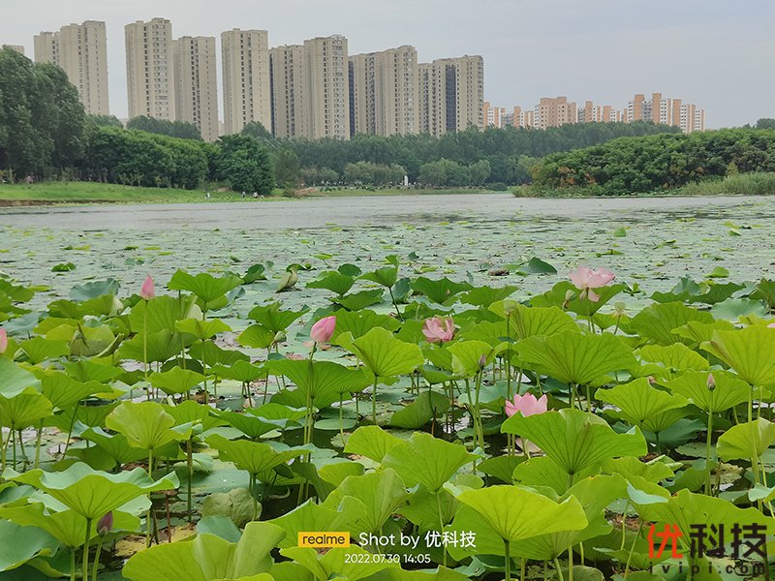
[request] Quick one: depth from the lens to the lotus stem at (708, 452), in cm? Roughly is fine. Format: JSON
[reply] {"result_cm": 440}
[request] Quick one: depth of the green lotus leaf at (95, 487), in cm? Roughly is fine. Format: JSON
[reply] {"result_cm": 360}
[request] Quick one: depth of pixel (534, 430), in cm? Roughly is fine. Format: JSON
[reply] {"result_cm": 403}
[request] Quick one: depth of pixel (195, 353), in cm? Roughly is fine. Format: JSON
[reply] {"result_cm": 638}
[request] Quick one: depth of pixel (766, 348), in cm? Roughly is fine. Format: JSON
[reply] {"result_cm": 433}
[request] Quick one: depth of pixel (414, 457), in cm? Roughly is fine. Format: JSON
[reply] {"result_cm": 396}
